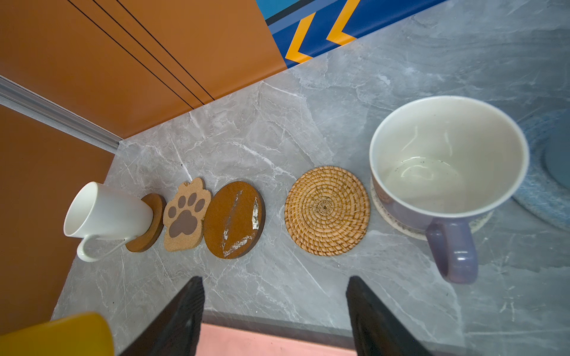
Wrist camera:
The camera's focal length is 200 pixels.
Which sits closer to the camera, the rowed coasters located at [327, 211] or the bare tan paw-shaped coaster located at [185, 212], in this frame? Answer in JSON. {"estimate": "rowed coasters"}
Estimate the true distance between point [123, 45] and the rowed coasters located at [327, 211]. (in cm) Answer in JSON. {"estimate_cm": 47.6}
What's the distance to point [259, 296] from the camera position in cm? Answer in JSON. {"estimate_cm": 25.1}
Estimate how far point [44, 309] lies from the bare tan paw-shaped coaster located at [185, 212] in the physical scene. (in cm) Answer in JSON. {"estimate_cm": 42.4}
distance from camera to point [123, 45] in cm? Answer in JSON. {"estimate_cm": 38.9}
